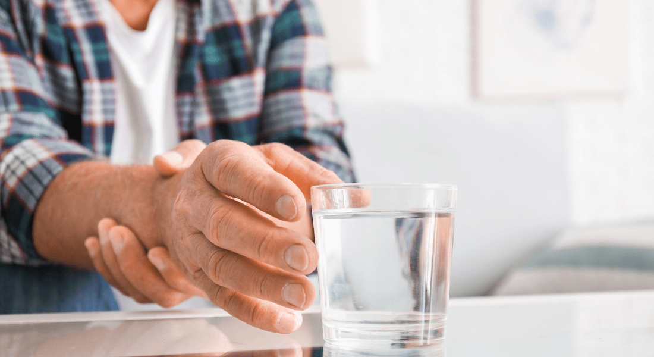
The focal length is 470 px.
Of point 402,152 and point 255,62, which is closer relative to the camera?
point 255,62

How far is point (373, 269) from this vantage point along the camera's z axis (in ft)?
0.87

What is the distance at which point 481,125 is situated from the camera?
1514 millimetres

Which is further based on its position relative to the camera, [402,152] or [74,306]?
[402,152]

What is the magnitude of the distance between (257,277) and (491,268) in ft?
3.99

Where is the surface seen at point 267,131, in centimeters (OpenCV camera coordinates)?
(-12, -10, 98)

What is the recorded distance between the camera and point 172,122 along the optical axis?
101 cm

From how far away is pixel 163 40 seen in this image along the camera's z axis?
1.01 meters

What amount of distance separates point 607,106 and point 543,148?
32 cm

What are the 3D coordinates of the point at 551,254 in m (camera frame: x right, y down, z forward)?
(0.57, 0.19, 1.21)

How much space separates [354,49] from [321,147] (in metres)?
0.79

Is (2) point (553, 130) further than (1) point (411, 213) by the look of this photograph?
Yes

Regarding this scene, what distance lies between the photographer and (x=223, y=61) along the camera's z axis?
39.5 inches

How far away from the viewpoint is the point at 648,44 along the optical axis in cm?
163

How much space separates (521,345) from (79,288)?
70 centimetres

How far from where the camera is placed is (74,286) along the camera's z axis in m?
0.76

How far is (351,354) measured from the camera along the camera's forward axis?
10.5 inches

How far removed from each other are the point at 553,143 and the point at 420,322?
146 centimetres

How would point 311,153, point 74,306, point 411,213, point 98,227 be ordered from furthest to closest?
point 311,153 > point 74,306 > point 98,227 > point 411,213

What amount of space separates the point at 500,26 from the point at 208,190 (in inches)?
60.0

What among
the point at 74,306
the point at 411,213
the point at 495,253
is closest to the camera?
the point at 411,213

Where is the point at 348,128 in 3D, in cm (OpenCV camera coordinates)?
(7, -16, 148)

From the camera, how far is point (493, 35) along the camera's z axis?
1601mm
